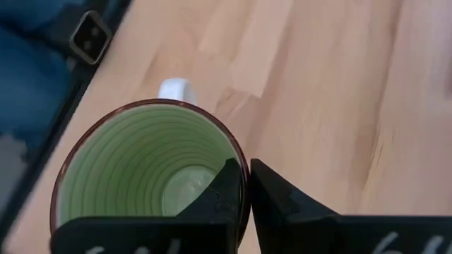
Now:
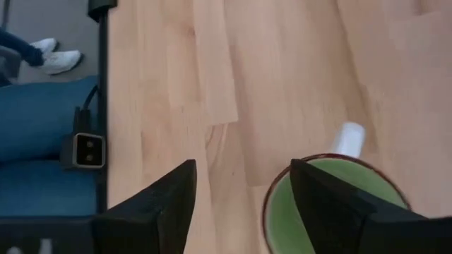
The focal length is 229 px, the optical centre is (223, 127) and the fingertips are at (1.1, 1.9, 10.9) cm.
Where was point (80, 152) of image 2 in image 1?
[81, 32]
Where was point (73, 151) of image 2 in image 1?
[75, 26]
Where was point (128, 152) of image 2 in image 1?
[132, 64]
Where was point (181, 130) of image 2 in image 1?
[200, 75]
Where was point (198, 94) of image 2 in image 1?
[233, 55]
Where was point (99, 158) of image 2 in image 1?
[96, 52]
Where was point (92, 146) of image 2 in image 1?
[95, 35]
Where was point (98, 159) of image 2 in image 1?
[95, 53]
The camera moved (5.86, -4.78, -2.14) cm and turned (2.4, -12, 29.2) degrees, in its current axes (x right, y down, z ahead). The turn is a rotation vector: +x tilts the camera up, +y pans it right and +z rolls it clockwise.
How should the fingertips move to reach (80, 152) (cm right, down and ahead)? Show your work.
Match in image 1: (81, 32)
Lens distortion: small
Corrected for the turn = (81, 32) rotated by (-2.4, 12, -29.2) degrees = (118, 113)
Disparity in y = 113 - 152 = -39 px
Pixels from centre = 113 - 127 = -14 px
Depth = (focal length * move down - pixels from centre * move ahead) / disparity = (229 * (-4.78) - (-14) * (-2.14)) / (-39) = (-1094.62 - 29.96) / (-39) = -1124.58 / (-39) = 28.8 cm
Right of the camera ≈ -18.3 cm
Down from the camera ≈ 3.1 cm
From the fingertips = (right, down, depth) - fingertips = (-18.3, 3.1, 28.8) - (1.1, 1.9, 10.9) = (-19.4, 1.2, 17.9) cm
Between the fingers? no
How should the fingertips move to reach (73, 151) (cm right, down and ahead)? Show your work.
Match in image 1: (75, 26)
Lens distortion: small
Corrected for the turn = (75, 26) rotated by (-2.4, 12, -29.2) degrees = (112, 111)
Disparity in y = 111 - 151 = -40 px
Pixels from centre = 111 - 127 = -16 px
Depth = (focal length * move down - pixels from centre * move ahead) / disparity = (229 * (-4.78) - (-16) * (-2.14)) / (-40) = (-1094.62 - 34.24) / (-40) = -1128.86 / (-40) = 28.2 cm
Right of the camera ≈ -18.6 cm
Down from the camera ≈ 3.0 cm
From the fingertips = (right, down, depth) - fingertips = (-18.6, 3.0, 28.2) - (1.1, 1.9, 10.9) = (-19.7, 1.1, 17.3) cm
Between the fingers? no
